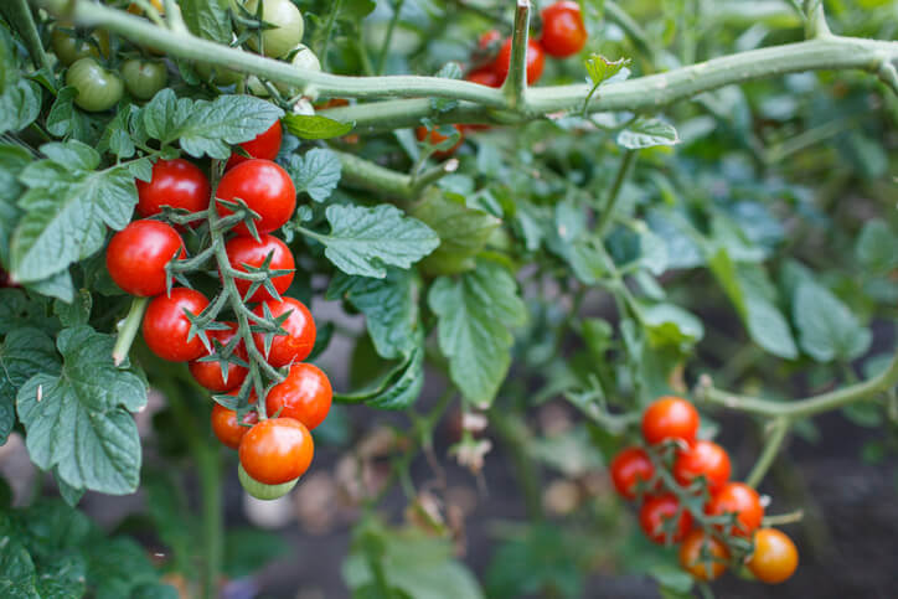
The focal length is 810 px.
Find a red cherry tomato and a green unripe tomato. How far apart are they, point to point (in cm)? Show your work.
Red cherry tomato: pixel (259, 194), depth ≈ 27.4 cm
Green unripe tomato: pixel (262, 486), depth ≈ 27.0 cm
Difference across the image ≈ 9.9 cm
Depth difference = 27.4 − 27.0 = 0.4 cm
Straight-line distance = √(difference across the image² + depth difference²) = √(9.9² + 0.4²) = 9.9 cm
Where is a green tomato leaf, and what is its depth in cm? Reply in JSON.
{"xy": [84, 416], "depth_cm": 27.4}
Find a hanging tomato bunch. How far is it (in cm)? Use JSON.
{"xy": [258, 300], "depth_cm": 28.5}
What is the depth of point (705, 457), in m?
0.40
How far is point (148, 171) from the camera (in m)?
0.28
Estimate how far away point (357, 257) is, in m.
0.31
